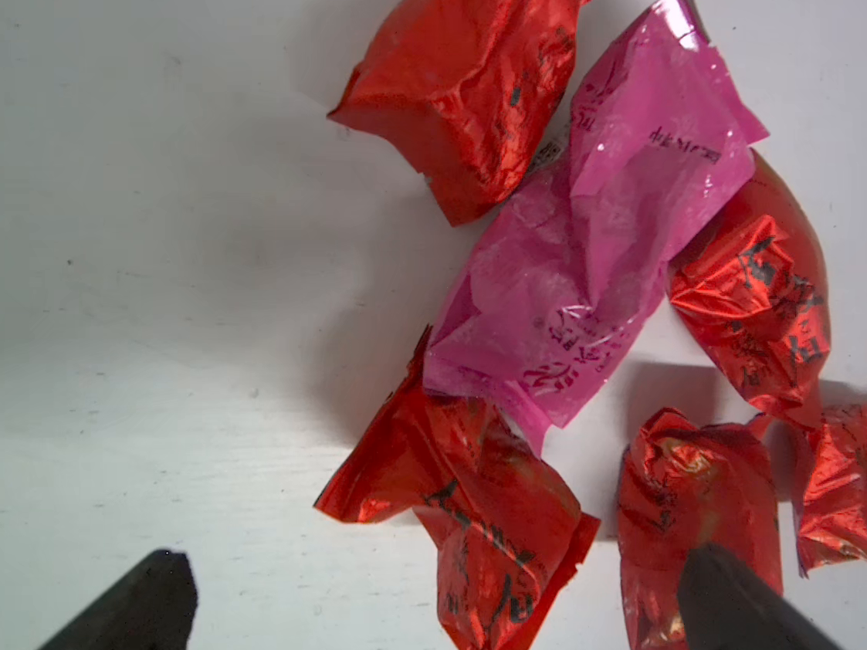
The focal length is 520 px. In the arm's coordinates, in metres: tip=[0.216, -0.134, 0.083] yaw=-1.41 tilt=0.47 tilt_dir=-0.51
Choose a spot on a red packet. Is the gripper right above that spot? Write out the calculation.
Red packet: pixel (699, 478)
Going straight down, the gripper lands at: (400, 478)
Gap right in the image: about 0.106 m
Gap up in the image: about -0.021 m
Image right, in the arm's axes = (cos(yaw), sin(yaw)) = (cos(-1.41), sin(-1.41)) = (0.160, -0.987)
Image up, in the arm's axes = (-sin(yaw), cos(yaw)) = (0.987, 0.160)
Move = gap right * image right + gap up * image up = 0.106 * (0.160, -0.987) + (-0.021) * (0.987, 0.160) = (-0.004, -0.108) m
New position = tip + move = (0.216, -0.134) + (-0.004, -0.108) = (0.212, -0.242) m
Distance to move = sqrt((-0.004)^2 + (-0.108)^2) = 0.108 m
Lined up (within 0.02 m)? 0.108 >= 0.02, so no
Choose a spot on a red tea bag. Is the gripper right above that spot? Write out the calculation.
Red tea bag: pixel (457, 85)
Going straight down, the gripper lands at: (400, 478)
Gap right in the image: about 0.017 m
Gap up in the image: about 0.091 m
Image right, in the arm's axes = (cos(yaw), sin(yaw)) = (cos(-1.41), sin(-1.41)) = (0.160, -0.987)
Image up, in the arm's axes = (-sin(yaw), cos(yaw)) = (0.987, 0.160)
Move = gap right * image right + gap up * image up = 0.017 * (0.160, -0.987) + 0.091 * (0.987, 0.160) = (0.093, -0.002) m
New position = tip + move = (0.216, -0.134) + (0.093, -0.002) = (0.309, -0.136) m
Distance to move = sqrt(0.093^2 + (-0.002)^2) = 0.093 m
Lined up (within 0.02 m)? 0.093 >= 0.02, so no
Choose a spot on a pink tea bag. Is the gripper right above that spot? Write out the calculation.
Pink tea bag: pixel (560, 288)
Going straight down, the gripper lands at: (400, 478)
Gap right in the image: about 0.044 m
Gap up in the image: about 0.044 m
Image right, in the arm's axes = (cos(yaw), sin(yaw)) = (cos(-1.41), sin(-1.41)) = (0.160, -0.987)
Image up, in the arm's axes = (-sin(yaw), cos(yaw)) = (0.987, 0.160)
Move = gap right * image right + gap up * image up = 0.044 * (0.160, -0.987) + 0.044 * (0.987, 0.160) = (0.050, -0.036) m
New position = tip + move = (0.216, -0.134) + (0.050, -0.036) = (0.266, -0.170) m
Distance to move = sqrt(0.050^2 + (-0.036)^2) = 0.062 m
Lined up (within 0.02 m)? 0.062 >= 0.02, so no
